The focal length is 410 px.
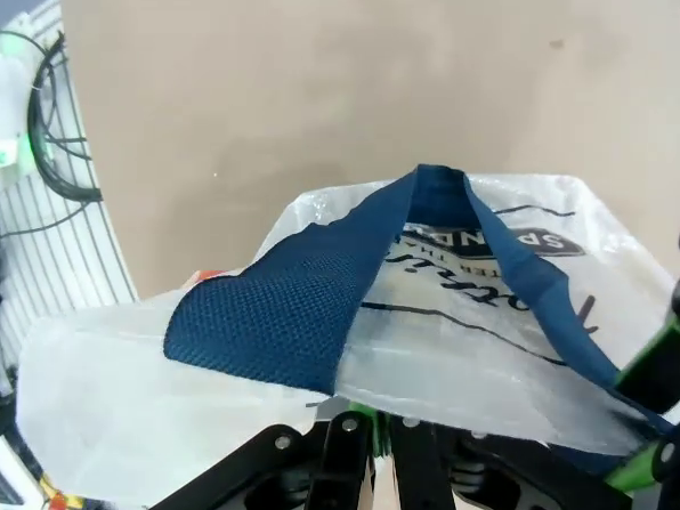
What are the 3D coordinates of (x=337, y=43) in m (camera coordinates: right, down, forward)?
(-0.002, -0.167, 0.298)

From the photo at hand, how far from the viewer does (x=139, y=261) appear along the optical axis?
35.3 centimetres

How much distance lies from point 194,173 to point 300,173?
0.090 metres

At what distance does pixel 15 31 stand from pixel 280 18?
515 millimetres

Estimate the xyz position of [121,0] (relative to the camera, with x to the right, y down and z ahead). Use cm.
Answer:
(-19.2, -22.5, 27.9)

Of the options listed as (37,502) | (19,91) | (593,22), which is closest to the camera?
(593,22)

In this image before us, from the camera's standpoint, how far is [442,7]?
288 mm

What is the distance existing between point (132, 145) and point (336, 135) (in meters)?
0.180

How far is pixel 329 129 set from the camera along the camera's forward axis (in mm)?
320

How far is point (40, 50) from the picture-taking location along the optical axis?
1.464ft

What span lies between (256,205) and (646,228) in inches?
15.19

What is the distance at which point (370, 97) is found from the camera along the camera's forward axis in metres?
0.312

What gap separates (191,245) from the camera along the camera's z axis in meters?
0.348

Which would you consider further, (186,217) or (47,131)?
(47,131)

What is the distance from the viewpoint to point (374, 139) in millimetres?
322

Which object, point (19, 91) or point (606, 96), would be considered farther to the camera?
point (19, 91)

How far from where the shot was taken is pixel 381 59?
30.3cm

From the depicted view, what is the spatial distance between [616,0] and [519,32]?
0.126 m

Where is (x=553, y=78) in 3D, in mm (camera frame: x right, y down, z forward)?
(186, -155, 304)

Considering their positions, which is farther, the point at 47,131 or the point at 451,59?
the point at 47,131

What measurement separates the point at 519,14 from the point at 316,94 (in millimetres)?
190

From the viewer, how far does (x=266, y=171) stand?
1.081 ft

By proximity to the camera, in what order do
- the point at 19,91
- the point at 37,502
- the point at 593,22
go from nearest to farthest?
1. the point at 593,22
2. the point at 19,91
3. the point at 37,502
